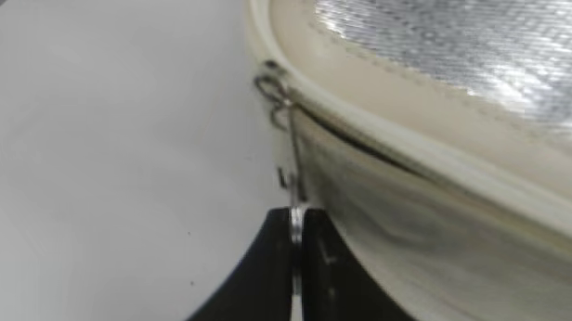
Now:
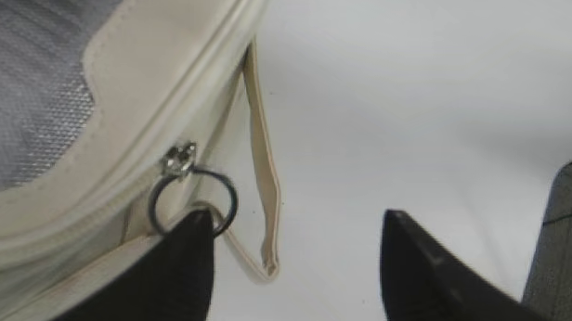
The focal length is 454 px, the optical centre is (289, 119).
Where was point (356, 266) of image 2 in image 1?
out of view
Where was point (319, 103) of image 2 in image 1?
out of view
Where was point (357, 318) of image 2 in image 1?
out of view
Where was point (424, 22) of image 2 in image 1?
out of view
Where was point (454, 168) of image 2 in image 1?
out of view
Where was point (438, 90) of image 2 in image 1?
out of view
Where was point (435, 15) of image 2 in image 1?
out of view
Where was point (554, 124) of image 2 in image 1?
out of view
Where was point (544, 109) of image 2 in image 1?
out of view
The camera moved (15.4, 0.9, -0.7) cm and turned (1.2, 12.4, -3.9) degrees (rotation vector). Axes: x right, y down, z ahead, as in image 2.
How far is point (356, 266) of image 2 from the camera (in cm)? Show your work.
Same point in image 1: out of view, so can't triangulate
Depth ≈ 22.9 cm
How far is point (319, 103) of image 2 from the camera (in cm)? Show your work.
Same point in image 1: out of view, so can't triangulate
Depth ≈ 27.0 cm
